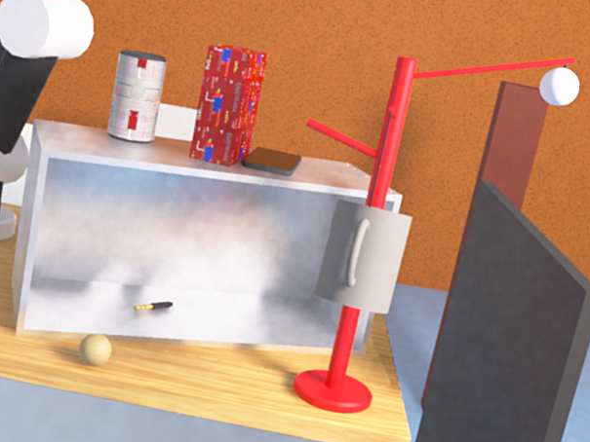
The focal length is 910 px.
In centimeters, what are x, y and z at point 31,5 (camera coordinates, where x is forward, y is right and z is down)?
(135.6, -39.8, -32.6)

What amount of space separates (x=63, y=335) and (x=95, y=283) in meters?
0.202

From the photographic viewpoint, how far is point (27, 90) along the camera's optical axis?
4.676 feet

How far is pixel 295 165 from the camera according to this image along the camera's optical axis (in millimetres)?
1294

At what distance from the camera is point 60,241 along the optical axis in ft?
4.407

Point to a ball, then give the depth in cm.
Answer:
(95, 349), 109.3 cm

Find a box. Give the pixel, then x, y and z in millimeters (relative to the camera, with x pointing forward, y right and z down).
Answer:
[227,104], at (1208, -90, -156)

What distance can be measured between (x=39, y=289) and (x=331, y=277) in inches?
20.19

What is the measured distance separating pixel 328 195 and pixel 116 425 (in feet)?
2.897

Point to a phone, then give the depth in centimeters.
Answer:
[272,161], 128.9 centimeters

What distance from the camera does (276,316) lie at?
4.561ft

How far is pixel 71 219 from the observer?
1.339 metres

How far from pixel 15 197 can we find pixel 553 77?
4.117 feet

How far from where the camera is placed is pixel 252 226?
1.433m

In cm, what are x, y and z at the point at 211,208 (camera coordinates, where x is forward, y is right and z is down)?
(140.3, -13.0, -1.9)

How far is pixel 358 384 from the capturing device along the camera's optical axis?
3.909 ft

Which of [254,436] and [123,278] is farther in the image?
[254,436]

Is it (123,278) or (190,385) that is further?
(123,278)

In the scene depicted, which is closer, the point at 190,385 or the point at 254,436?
the point at 190,385

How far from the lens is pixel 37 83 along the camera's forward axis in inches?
56.23
